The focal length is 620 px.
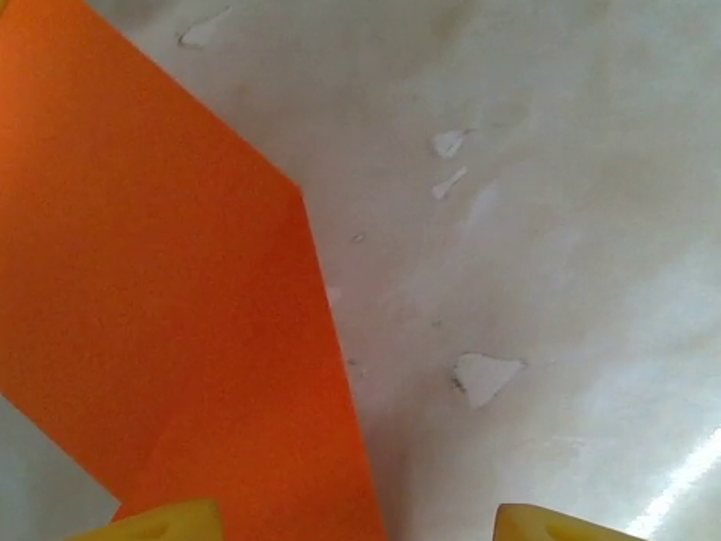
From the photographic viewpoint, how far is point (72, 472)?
161mm

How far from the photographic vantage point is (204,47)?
16.6 centimetres

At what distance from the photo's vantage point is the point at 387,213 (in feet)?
0.502

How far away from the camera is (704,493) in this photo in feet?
0.442

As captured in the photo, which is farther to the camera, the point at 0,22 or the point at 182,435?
the point at 182,435

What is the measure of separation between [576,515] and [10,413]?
0.493ft

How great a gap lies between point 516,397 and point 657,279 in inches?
1.65

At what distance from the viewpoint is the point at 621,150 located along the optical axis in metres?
0.145

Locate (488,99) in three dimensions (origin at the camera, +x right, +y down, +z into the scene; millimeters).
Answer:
(31, -41, 151)

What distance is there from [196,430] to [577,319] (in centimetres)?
9.3

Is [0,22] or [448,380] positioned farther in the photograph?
[448,380]

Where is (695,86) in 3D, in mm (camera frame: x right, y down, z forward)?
(77, -42, 144)

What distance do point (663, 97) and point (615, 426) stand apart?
7.7 centimetres

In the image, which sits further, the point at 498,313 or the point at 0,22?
the point at 498,313

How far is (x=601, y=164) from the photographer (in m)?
0.146

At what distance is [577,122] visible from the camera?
147 millimetres

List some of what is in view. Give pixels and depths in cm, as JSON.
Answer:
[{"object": "tabletop", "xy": [613, 163], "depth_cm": 14.5}]

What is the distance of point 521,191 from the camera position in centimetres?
14.8
